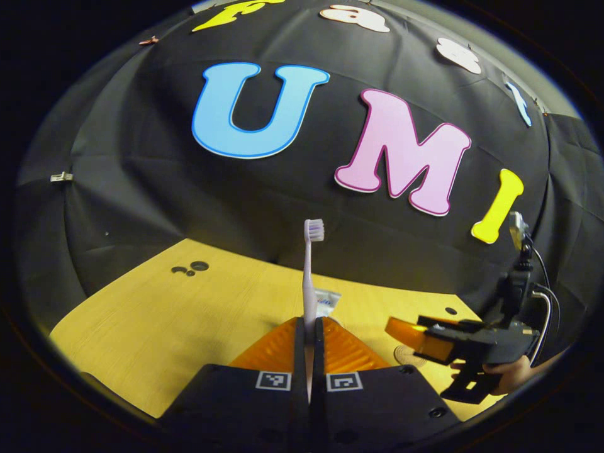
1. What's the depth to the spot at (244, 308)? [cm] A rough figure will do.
~39 centimeters
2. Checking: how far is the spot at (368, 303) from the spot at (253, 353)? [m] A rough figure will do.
~0.50 meters
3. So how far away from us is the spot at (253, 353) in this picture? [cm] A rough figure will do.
~8 centimeters
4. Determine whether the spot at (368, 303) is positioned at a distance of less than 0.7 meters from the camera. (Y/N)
Y
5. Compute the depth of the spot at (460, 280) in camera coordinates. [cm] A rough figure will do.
~58 centimeters
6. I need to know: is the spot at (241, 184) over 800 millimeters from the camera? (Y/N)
N
